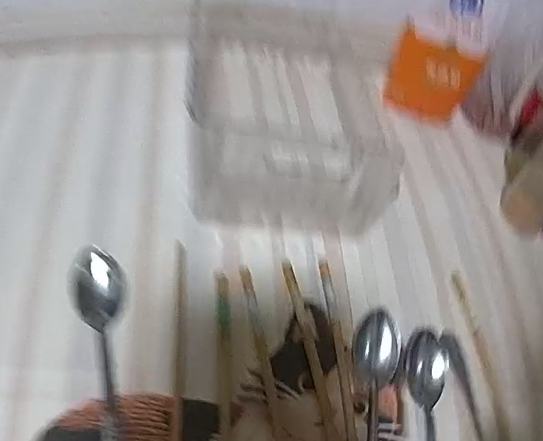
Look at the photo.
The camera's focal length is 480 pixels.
pixel (300, 292) further from lens than pixel (478, 261)
Reply YES or NO. Answer: NO
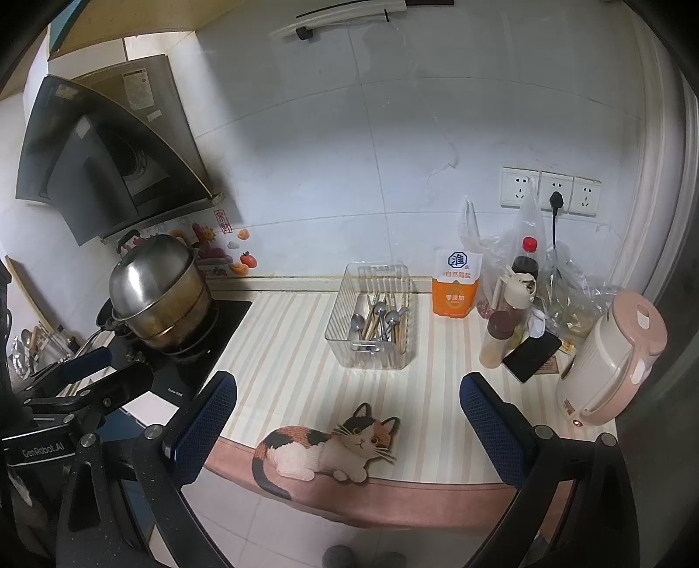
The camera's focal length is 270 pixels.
pixel (326, 106) further from lens than pixel (352, 165)
Reply YES or NO. Answer: NO
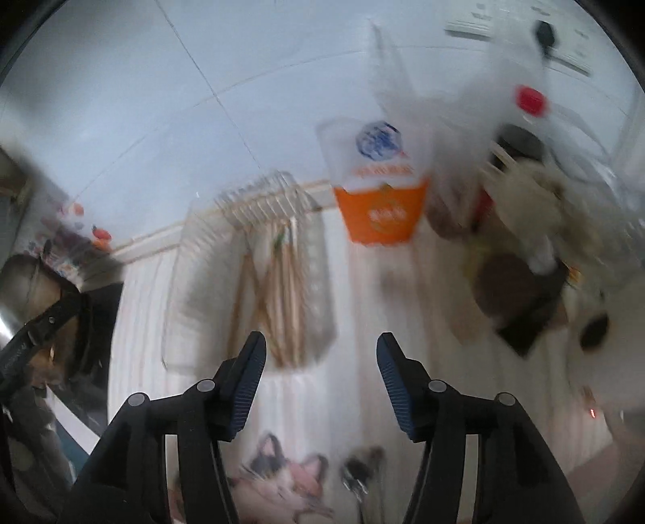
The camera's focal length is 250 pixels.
pixel (310, 442) further from lens than pixel (213, 215)
Reply YES or NO. Answer: NO
